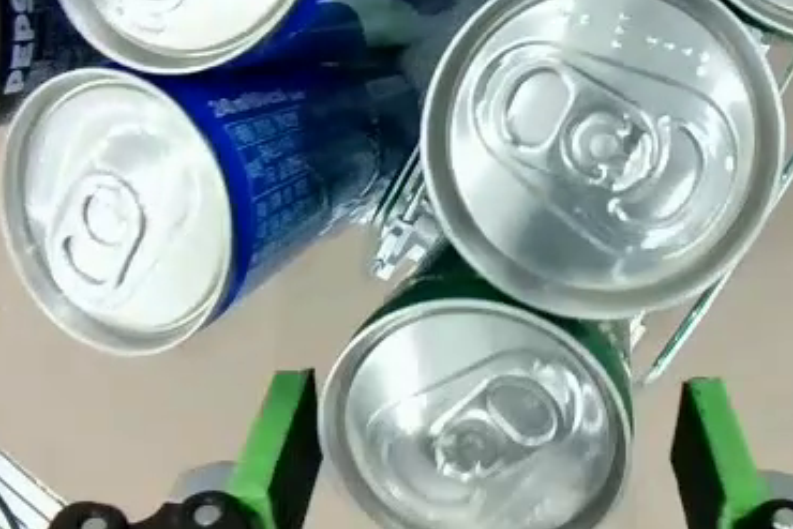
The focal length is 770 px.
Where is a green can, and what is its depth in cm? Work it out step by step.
Pixel: (474, 410)
Edges: (339, 357), (622, 481)
Span in pixels = √((622 − 339)² + (481 − 357)²) = 309 px
Physical span ≈ 5.1 cm
Distance from the camera = focal length × physical span / span in pixels = 770 × 5.1 / 309 = 12.7 cm
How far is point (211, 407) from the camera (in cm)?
29.8
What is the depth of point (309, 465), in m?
0.132
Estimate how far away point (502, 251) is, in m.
0.113
